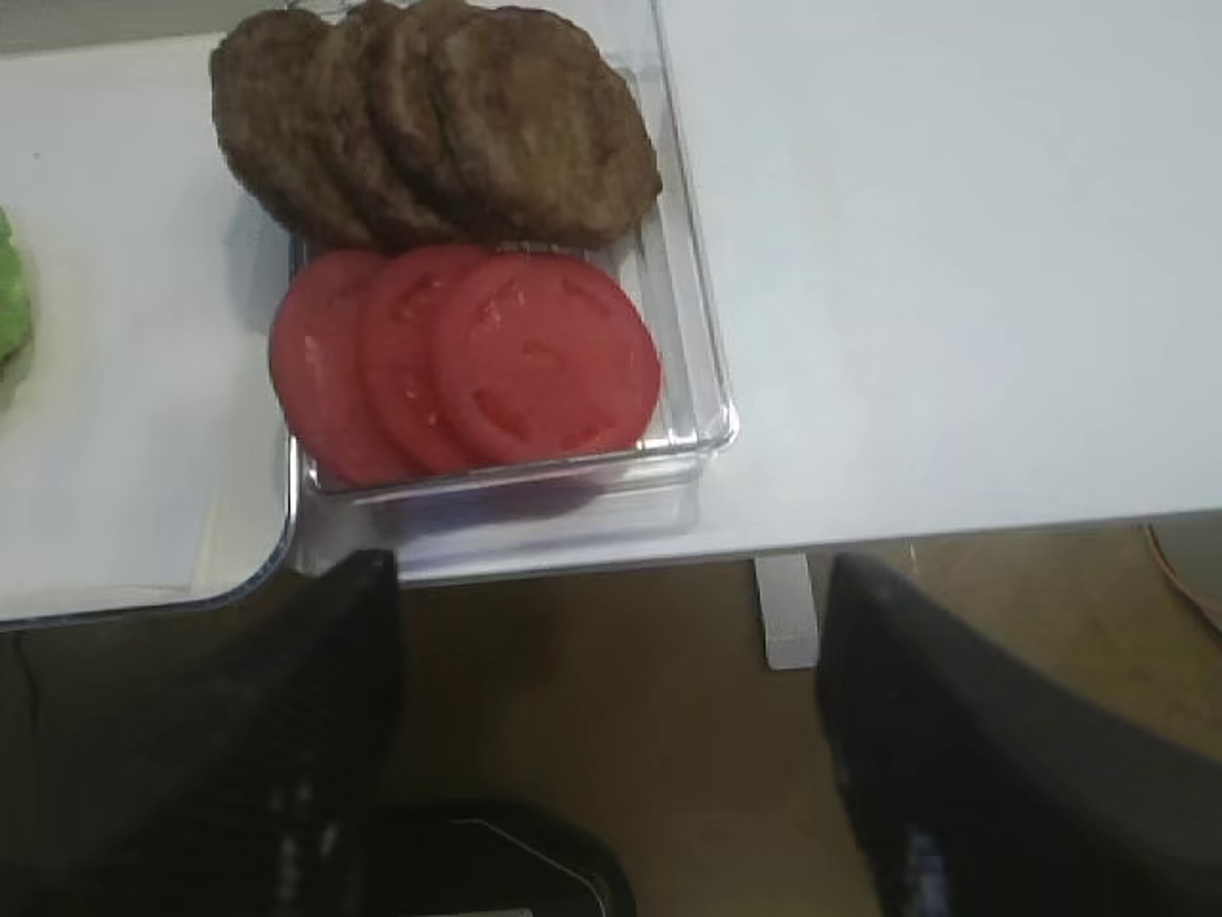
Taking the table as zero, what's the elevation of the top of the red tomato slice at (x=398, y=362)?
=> It reaches 5.1 centimetres.
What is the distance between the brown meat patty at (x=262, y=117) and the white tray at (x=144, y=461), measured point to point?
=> 12.8 centimetres or so.
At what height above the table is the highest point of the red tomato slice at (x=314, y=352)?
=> Its top is 6.5 centimetres up.
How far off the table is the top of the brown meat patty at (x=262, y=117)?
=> It reaches 7.9 centimetres.
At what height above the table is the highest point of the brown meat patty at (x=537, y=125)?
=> Its top is 6.6 centimetres up.
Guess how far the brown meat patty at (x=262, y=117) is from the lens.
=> Maybe 28.4 centimetres.
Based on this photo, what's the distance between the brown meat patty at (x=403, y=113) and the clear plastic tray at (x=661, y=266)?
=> Somewhere around 10.6 centimetres.
